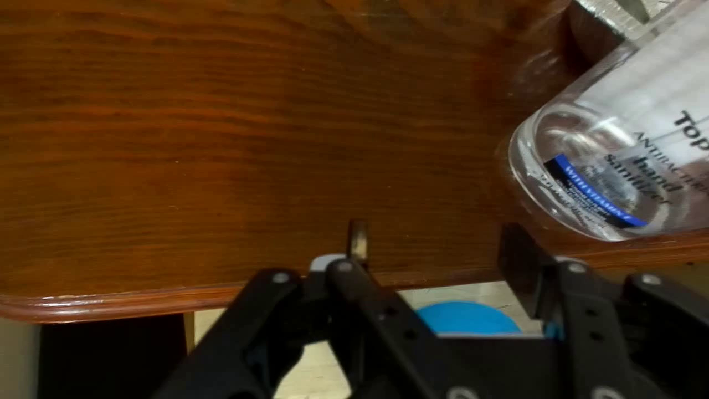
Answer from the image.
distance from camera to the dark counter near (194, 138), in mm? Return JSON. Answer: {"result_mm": 252}
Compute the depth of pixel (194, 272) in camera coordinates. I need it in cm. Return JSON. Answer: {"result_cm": 23.6}
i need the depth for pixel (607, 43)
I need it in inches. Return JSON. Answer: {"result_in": 11.4}
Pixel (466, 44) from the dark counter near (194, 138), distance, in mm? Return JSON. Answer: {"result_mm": 197}
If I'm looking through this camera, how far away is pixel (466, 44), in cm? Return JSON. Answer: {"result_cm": 28.9}
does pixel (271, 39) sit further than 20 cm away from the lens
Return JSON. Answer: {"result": true}
